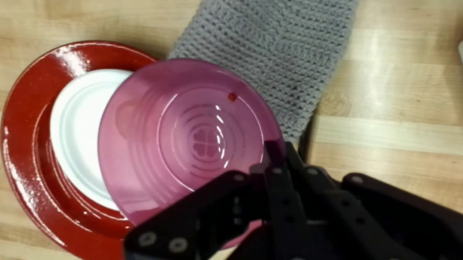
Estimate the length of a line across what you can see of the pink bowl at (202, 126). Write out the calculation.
Real size ≈ 12.3 cm
Edges: (100, 165), (256, 92)
Size in the image = √((256 - 100)² + (165 - 92)²) = 172 px
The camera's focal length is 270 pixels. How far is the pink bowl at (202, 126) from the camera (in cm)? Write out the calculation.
Depth = focal length · real size / size in the image = 270 · 12.3 / 172 = 19.3 cm
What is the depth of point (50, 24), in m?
0.276
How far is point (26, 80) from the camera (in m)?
0.263
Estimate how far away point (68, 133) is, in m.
0.272
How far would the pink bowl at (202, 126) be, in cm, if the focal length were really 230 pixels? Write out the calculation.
Depth = focal length · real size / size in the image = 230 · 12.3 / 172 = 16.4 cm
